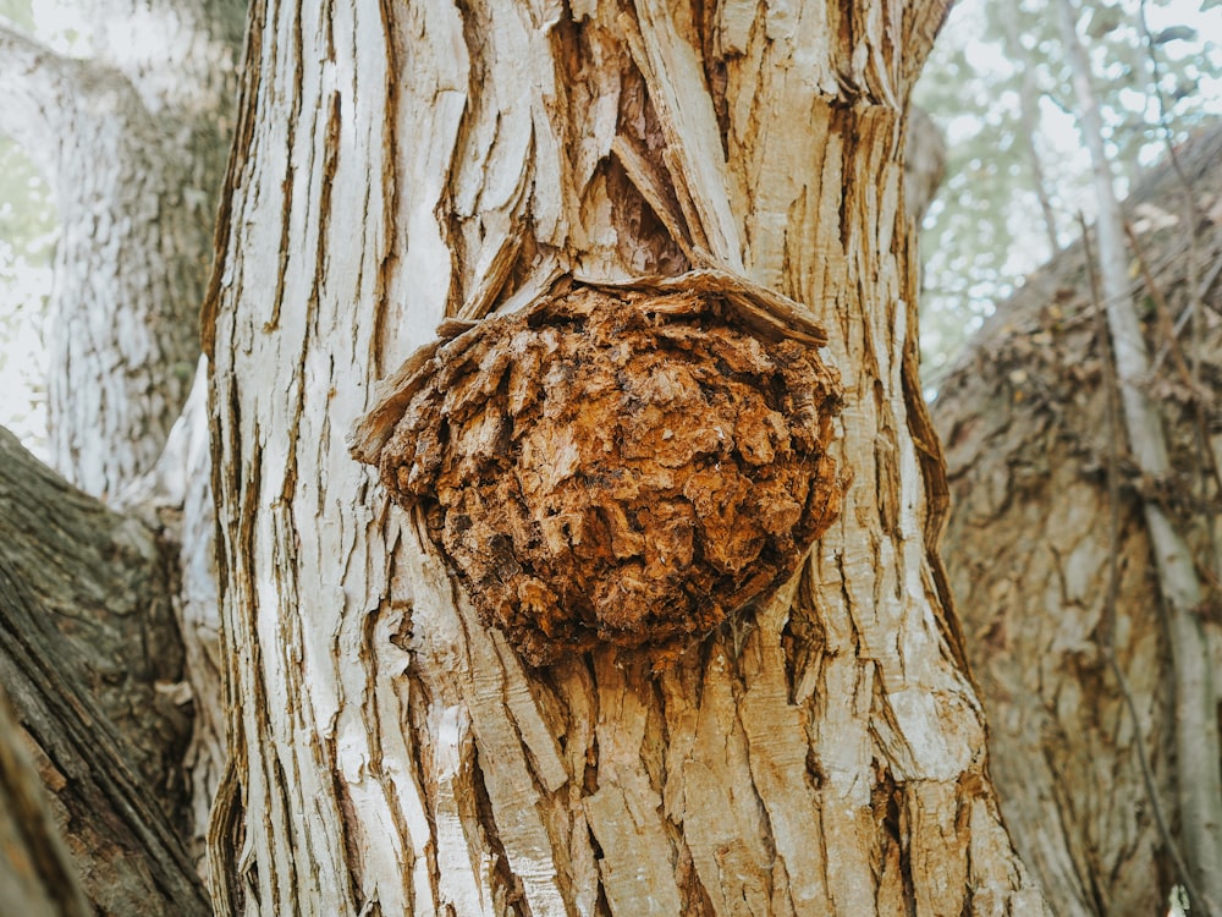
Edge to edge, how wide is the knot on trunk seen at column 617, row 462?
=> ~21.0cm
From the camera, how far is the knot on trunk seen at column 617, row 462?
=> ~54.2cm
